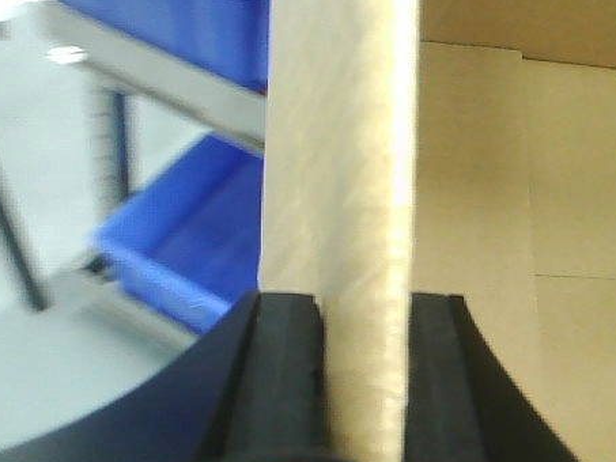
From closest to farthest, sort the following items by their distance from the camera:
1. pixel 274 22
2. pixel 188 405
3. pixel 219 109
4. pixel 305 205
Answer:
1. pixel 188 405
2. pixel 305 205
3. pixel 274 22
4. pixel 219 109

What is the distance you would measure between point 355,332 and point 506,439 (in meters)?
0.024

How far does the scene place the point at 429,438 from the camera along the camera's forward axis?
79 mm

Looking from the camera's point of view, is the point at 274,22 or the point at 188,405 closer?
the point at 188,405

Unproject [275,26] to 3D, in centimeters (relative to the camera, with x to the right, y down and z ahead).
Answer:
(-1.0, -6.1, 19.8)

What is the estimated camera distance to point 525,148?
34.4 centimetres

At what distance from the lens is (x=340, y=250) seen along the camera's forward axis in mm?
102

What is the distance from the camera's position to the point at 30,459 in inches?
2.58

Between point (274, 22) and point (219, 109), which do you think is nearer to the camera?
point (274, 22)

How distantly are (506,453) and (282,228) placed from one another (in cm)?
8.5

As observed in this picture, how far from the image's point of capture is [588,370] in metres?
0.330

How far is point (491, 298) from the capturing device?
32.6cm

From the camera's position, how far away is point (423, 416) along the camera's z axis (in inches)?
3.25

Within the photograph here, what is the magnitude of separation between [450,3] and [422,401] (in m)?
0.267

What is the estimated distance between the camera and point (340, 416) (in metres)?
0.090

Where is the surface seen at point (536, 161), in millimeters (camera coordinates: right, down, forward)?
(119, -37, 344)

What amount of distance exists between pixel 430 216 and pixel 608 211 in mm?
98

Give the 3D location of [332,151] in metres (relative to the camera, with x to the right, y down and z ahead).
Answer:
(0.004, -0.013, 0.110)

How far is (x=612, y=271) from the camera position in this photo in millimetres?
342

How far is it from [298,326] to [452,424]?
0.096 ft

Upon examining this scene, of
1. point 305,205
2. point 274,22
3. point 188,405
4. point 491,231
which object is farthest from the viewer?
point 491,231

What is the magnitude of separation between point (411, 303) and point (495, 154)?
255mm

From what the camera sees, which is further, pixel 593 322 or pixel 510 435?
pixel 593 322
